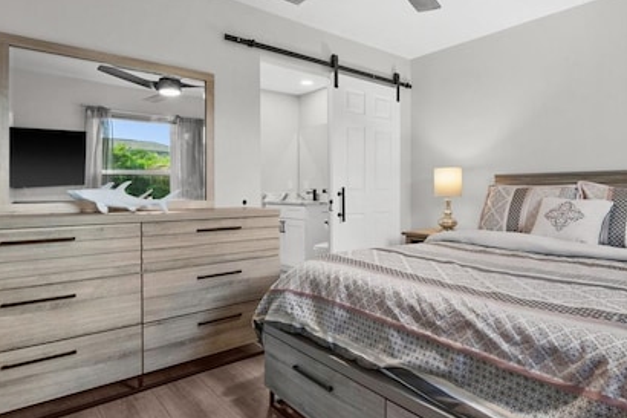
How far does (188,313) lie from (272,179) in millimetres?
3660

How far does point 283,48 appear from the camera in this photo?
131 inches

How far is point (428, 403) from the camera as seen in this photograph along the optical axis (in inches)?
49.4

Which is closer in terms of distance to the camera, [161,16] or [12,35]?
[12,35]

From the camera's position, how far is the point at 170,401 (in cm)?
218

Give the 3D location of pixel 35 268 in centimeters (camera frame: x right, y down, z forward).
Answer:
(-127, 27, 202)

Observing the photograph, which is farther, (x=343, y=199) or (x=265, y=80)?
(x=265, y=80)

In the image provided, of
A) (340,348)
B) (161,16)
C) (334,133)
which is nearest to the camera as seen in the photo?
(340,348)

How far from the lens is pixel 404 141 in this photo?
4260 millimetres

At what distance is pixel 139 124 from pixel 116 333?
1290mm

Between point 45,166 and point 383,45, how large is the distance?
296 centimetres

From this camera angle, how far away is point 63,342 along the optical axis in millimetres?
2087

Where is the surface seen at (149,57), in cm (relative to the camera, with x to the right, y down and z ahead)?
(-107, -100, 276)

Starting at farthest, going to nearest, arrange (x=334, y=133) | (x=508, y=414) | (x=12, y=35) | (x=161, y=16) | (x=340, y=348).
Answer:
1. (x=334, y=133)
2. (x=161, y=16)
3. (x=12, y=35)
4. (x=340, y=348)
5. (x=508, y=414)

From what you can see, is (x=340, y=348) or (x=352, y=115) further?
(x=352, y=115)

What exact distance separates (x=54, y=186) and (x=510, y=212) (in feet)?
9.34

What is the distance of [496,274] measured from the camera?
5.21ft

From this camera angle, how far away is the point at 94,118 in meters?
2.58

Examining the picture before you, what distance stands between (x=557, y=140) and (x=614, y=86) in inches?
20.9

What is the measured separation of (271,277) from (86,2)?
2030 millimetres

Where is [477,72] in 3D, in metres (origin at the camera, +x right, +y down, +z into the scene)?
(1.54, -1.27, 3.61)

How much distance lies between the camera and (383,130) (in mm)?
4083

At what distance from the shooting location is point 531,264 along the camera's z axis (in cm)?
182
